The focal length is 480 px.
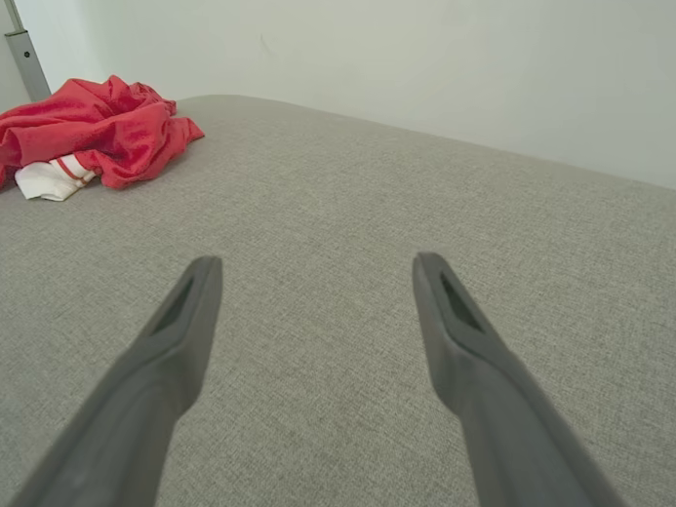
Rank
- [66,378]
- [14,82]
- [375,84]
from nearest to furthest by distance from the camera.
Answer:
[66,378]
[375,84]
[14,82]

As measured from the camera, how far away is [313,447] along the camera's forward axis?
18.5 centimetres

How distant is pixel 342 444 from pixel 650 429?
11.5 centimetres

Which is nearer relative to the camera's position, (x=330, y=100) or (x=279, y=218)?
(x=279, y=218)

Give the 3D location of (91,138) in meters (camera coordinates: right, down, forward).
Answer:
(-0.190, -0.089, 0.363)

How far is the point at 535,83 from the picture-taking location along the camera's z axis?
0.520 metres

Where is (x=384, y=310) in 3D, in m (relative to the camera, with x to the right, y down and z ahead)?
(0.023, 0.028, 0.235)

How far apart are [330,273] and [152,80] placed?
873mm

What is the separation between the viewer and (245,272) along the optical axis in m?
0.270

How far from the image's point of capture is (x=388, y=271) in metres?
0.258

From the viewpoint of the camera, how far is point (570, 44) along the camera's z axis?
1.577 ft

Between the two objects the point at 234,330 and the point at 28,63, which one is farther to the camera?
the point at 28,63

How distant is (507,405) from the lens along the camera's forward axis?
0.236 feet

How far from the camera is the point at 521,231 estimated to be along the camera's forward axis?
11.10 inches

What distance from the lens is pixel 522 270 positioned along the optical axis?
0.250 m

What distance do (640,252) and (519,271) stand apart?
0.073m

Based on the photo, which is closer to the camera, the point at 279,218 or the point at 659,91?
the point at 279,218

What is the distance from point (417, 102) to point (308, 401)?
50.5 cm

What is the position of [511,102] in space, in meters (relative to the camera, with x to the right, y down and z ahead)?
(0.199, -0.174, 0.546)

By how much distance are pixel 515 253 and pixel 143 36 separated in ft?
2.964

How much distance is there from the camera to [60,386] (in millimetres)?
226

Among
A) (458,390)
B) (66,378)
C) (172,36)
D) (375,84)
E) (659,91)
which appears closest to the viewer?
(458,390)

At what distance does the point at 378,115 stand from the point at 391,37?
0.104 metres
